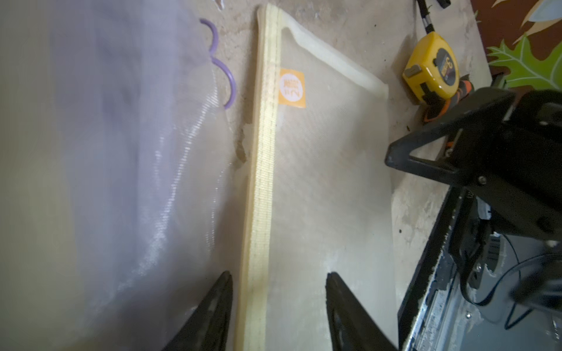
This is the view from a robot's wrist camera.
**How far from the camera would you say the spot at (103,11) is?**
It's about 0.077m away.

**how far away is the spot at (502,112) from the camera in this shot**
About 0.122m.

**More than 0.1m between the camera and the spot at (428,62)?**
yes

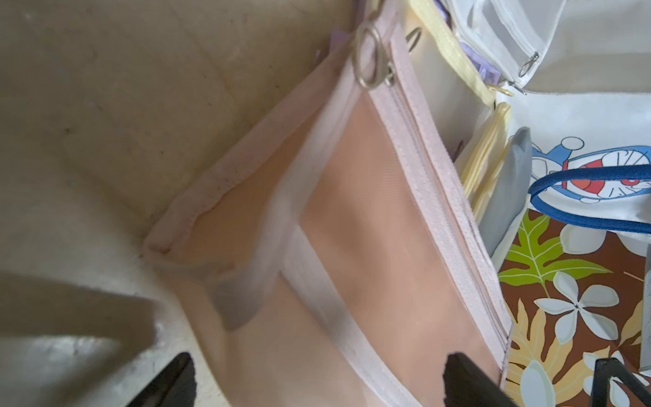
**How far from the camera would you say the spot at (458,383) is?**
It's about 0.088m away.

**how far away is the spot at (99,248) from the camera in this shot**
About 0.080m.

**More than 0.04m between the camera and the spot at (56,165)?**
yes

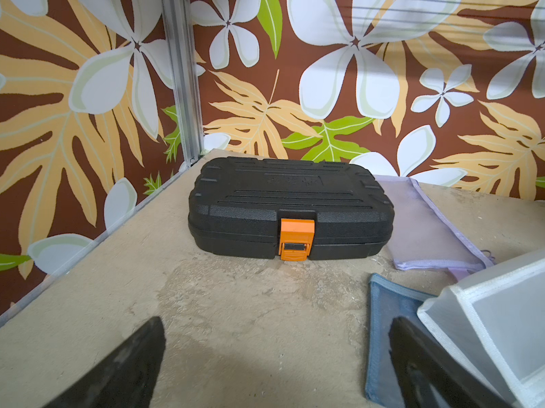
**How far from the camera would you say the spot at (403,19) is?**
It's about 0.355m away.

**how far away is the spot at (182,135) from the camera in this shot**
About 0.505m.

**More than 0.1m between the camera and the spot at (75,343)?**
yes

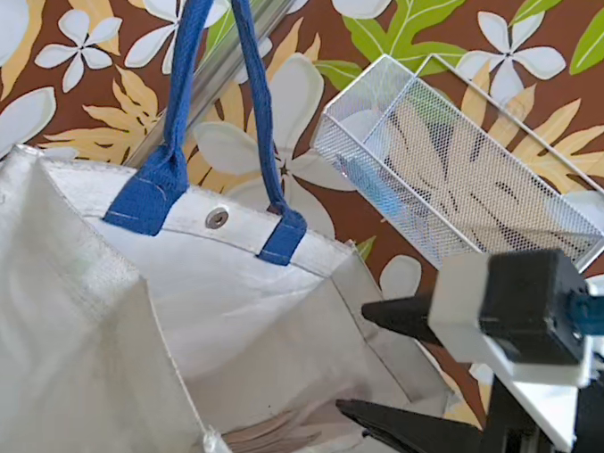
**How far from the camera would you say the spot at (416,146) is?**
It's about 0.706m away.

**how far away is the spot at (503,4) from the camera in this shot**
About 0.673m.

**More than 0.3m between the camera and the spot at (596,110)?**
yes

